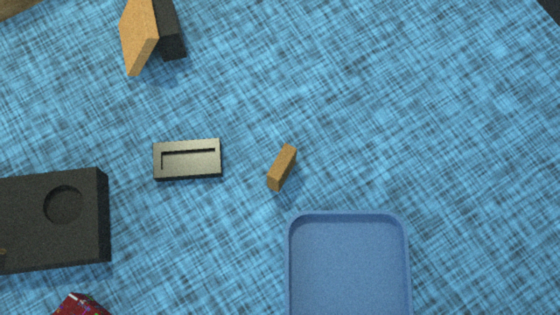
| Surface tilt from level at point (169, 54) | 90 degrees |
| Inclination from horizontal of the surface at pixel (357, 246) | 0 degrees |
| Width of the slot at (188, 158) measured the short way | 25mm |
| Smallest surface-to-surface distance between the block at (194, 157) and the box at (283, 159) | 62mm |
